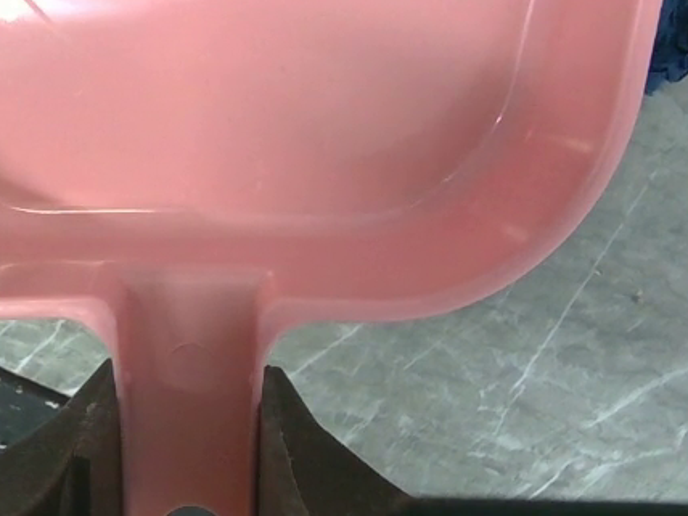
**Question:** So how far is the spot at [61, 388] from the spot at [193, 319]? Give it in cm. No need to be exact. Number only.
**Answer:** 16

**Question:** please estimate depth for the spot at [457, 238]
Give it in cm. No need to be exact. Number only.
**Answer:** 13

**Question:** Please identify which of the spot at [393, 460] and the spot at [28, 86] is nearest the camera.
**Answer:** spot at [28, 86]

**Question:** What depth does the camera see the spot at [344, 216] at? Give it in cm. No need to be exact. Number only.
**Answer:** 14

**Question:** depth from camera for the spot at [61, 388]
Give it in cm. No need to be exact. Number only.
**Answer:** 25

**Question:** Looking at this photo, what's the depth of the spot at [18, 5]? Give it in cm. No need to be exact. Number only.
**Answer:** 13

